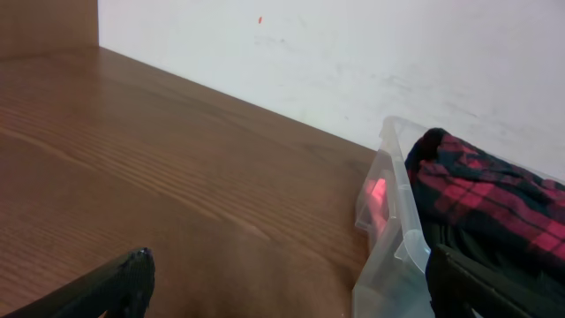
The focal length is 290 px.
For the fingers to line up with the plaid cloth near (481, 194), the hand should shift 0.178m to the right.
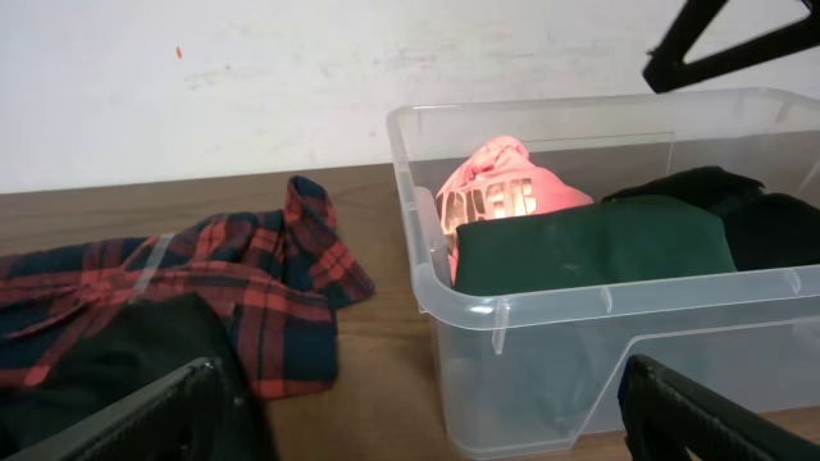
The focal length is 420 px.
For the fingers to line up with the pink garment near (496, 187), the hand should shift 0.074m to the right.
